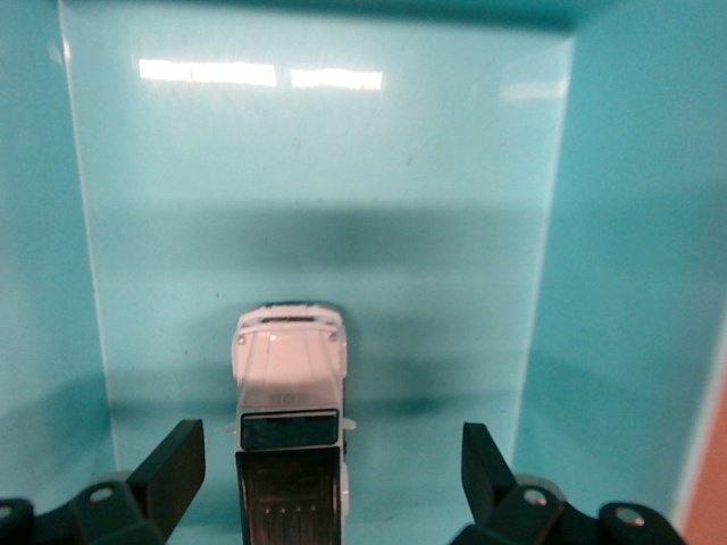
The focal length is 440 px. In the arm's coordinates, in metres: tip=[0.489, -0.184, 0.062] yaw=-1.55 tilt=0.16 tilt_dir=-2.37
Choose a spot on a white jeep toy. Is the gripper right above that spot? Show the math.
White jeep toy: pixel (289, 391)
Where the gripper would land: (333, 395)
Error right in the image ≈ -0.019 m
Error up in the image ≈ 0.003 m
Image right, in the arm's axes = (cos(yaw), sin(yaw)) = (cos(-1.55), sin(-1.55)) = (0.021, -1.000)
Image up, in the arm's axes = (-sin(yaw), cos(yaw)) = (1.000, 0.021)
Move = error right · image right + error up · image up = -0.019 · (0.021, -1.000) + 0.003 · (1.000, 0.021) = (0.003, 0.019) m
Target = tip + move = (0.489, -0.184) + (0.003, 0.019) = (0.492, -0.165) m
Distance to move = √(0.003² + 0.019²) = 0.019 m
Lined up (within 0.02 m)? 0.019 < 0.02, so yes
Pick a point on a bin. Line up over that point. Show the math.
Bin: pixel (592, 227)
Where the gripper would land: (333, 395)
Error right in the image ≈ 0.112 m
Error up in the image ≈ 0.071 m
Image right, in the arm's axes = (cos(yaw), sin(yaw)) = (cos(-1.55), sin(-1.55)) = (0.021, -1.000)
Image up, in the arm's axes = (-sin(yaw), cos(yaw)) = (1.000, 0.021)
Move = error right · image right + error up · image up = 0.112 · (0.021, -1.000) + 0.071 · (1.000, 0.021) = (0.073, -0.111) m
Target = tip + move = (0.489, -0.184) + (0.073, -0.111) = (0.562, -0.295) m
Distance to move = √(0.073² + (-0.111)²) = 0.133 m
Lined up before moving (within 0.02 m)? 0.133 ≥ 0.02, so no
